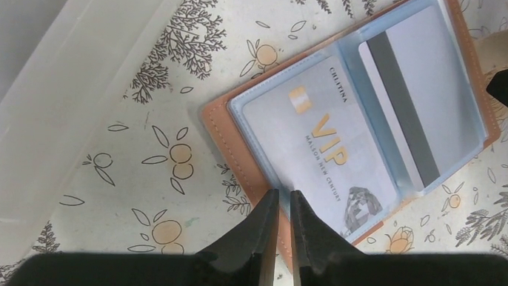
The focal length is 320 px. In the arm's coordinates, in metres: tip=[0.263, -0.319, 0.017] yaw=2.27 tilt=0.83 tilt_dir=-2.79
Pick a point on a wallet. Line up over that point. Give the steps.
Wallet: pixel (218, 127)
Going straight down, the gripper lands at: (283, 195)
Offset right in the image ≈ -0.029 m
Offset up in the image ≈ 0.032 m
Image right, in the arm's axes = (cos(yaw), sin(yaw)) = (cos(2.27), sin(2.27)) = (-0.644, 0.765)
Image up, in the arm's axes = (-sin(yaw), cos(yaw)) = (-0.765, -0.644)
Move = offset right * image right + offset up * image up = -0.029 * (-0.644, 0.765) + 0.032 * (-0.765, -0.644) = (-0.006, -0.043) m
Goal = tip + move = (0.263, -0.319) + (-0.006, -0.043) = (0.257, -0.362) m
Length of the move = sqrt((-0.006)^2 + (-0.043)^2) = 0.043 m
Already lined up (within 0.02 m)? 0.043 >= 0.02, so no
